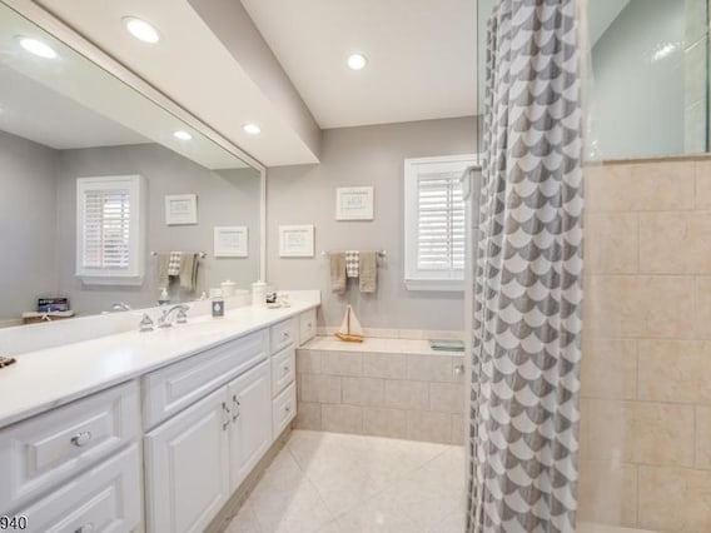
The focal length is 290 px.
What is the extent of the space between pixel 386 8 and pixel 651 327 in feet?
5.92

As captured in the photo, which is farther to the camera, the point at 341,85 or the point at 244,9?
the point at 341,85

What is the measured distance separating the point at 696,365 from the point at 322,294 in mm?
2256

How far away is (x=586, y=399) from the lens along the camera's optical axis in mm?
742

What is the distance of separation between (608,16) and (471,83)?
32.8 inches

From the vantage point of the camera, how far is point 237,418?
1460 mm

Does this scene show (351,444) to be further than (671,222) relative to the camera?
Yes

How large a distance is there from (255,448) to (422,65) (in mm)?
2481

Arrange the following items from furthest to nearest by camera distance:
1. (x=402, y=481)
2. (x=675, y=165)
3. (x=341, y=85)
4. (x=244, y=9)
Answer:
(x=341, y=85) > (x=402, y=481) > (x=244, y=9) > (x=675, y=165)

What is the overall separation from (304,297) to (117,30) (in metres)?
2.00

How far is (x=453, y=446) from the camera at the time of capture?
206cm

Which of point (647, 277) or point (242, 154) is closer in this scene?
point (647, 277)

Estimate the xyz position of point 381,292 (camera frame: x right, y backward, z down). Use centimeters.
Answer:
(23, -259, 23)

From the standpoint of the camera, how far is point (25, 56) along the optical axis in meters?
1.14

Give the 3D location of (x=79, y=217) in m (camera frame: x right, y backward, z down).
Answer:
(-1.21, -1.32, -0.22)

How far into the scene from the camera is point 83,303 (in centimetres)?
131

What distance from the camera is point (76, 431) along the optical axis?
0.79 m

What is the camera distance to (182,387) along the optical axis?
3.73 feet

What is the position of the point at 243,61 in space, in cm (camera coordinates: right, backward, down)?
(-54, -143, -98)

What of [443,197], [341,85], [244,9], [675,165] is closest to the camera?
[675,165]

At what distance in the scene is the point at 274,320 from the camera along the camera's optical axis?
1842mm

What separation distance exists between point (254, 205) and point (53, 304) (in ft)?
5.29

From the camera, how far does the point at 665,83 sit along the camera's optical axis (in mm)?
1128
